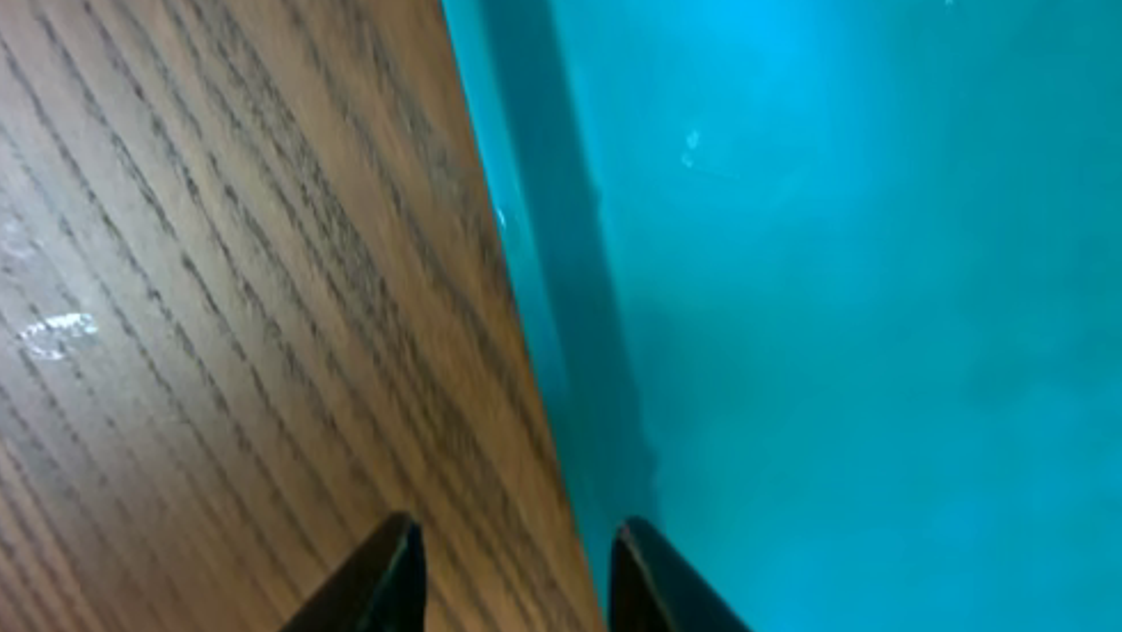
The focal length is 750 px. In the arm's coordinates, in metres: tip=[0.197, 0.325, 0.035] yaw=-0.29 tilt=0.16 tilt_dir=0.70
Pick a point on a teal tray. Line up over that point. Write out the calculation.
Teal tray: pixel (857, 92)
Spot straight below the gripper: (493, 410)
Gap right in the picture ≈ 0.060 m
Gap up in the picture ≈ 0.055 m
Picture right, in the arm's axes = (cos(yaw), sin(yaw)) = (cos(-0.29), sin(-0.29)) = (0.958, -0.286)
Picture up, in the arm's axes = (-sin(yaw), cos(yaw)) = (0.286, 0.958)
Move = gap right × picture right + gap up × picture up = 0.060 × (0.958, -0.286) + 0.055 × (0.286, 0.958) = (0.073, 0.036) m
New position = tip + move = (0.197, 0.325) + (0.073, 0.036) = (0.270, 0.361) m
Distance to move = √(0.073² + 0.036²) = 0.081 m
Lined up to begin with (within 0.02 m)? 0.081 ≥ 0.02, so no
